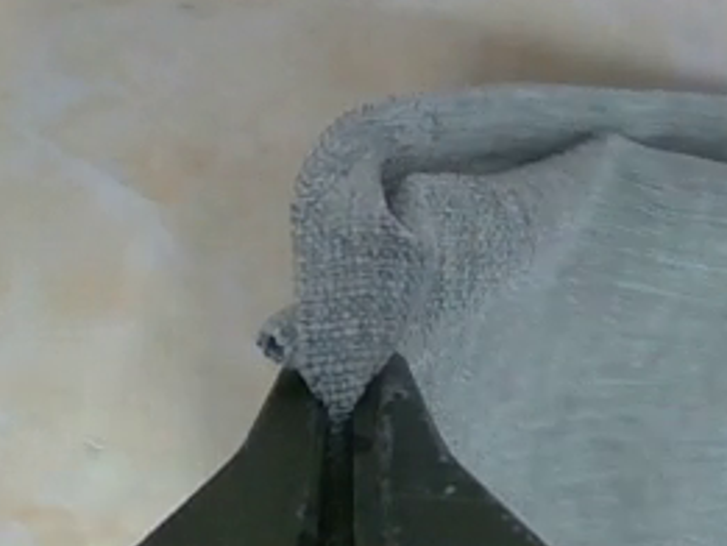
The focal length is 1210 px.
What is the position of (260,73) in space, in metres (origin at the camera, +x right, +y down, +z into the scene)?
(-0.016, -0.031, 0.183)

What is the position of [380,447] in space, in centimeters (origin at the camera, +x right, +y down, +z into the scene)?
(0.1, 1.6, 11.0)

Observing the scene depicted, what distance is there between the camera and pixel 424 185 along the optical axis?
16.9cm

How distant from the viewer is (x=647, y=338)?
209 mm

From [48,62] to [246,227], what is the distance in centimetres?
4.0

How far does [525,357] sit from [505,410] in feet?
0.04

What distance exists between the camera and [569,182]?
7.40 inches

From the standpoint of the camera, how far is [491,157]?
7.51 inches

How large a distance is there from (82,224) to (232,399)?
0.04 metres

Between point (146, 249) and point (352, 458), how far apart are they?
0.09 meters

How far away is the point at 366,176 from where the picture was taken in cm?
16.6

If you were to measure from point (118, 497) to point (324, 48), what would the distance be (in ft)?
0.27

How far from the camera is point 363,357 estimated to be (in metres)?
0.14

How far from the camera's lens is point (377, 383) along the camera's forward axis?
0.13 metres

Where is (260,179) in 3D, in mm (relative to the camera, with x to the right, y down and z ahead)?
(-16, -15, 189)

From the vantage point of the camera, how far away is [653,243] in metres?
0.20

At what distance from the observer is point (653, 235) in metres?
0.20
